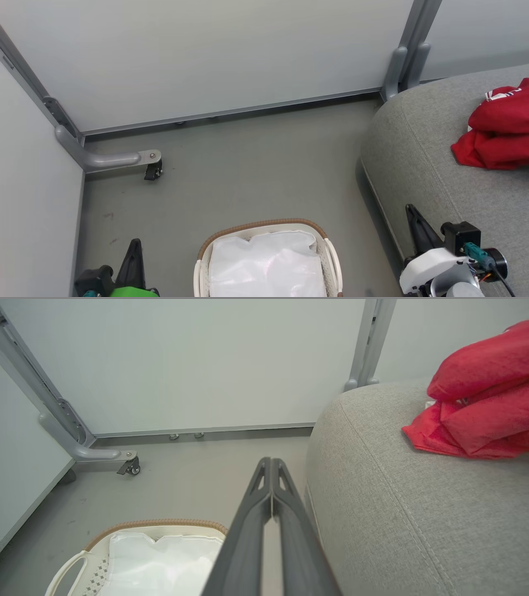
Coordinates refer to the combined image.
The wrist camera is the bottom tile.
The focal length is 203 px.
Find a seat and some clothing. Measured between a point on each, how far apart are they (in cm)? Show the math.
Seat: at (392, 497), depth ≈ 21.8 cm
Clothing: at (475, 411), depth ≈ 19.2 cm
Difference in the image plane ≈ 11.5 cm
Depth difference = 21.8 - 19.2 = 2.6 cm
Straight-line distance = √(difference in the image plane² + depth difference²) = √(11.5² + 2.6²) = 11.8 cm
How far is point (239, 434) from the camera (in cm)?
84.1
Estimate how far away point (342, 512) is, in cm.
27.8
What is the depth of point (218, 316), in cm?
51.8
